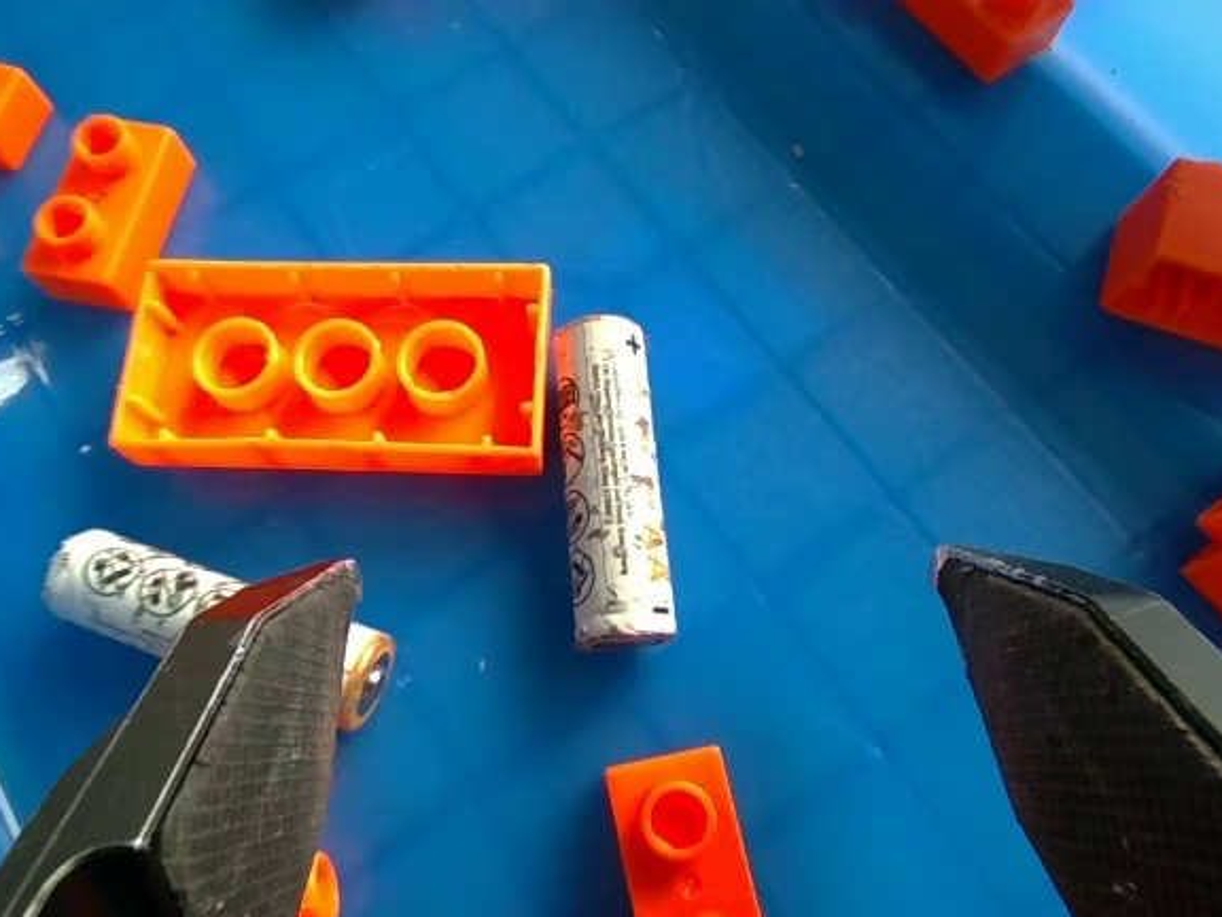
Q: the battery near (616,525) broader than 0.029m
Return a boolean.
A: false
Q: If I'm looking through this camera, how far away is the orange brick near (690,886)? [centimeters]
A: 10.1cm
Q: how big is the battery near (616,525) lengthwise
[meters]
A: 0.048m
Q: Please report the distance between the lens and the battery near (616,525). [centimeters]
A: 11.4cm
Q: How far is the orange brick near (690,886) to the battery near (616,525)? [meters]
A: 0.046m
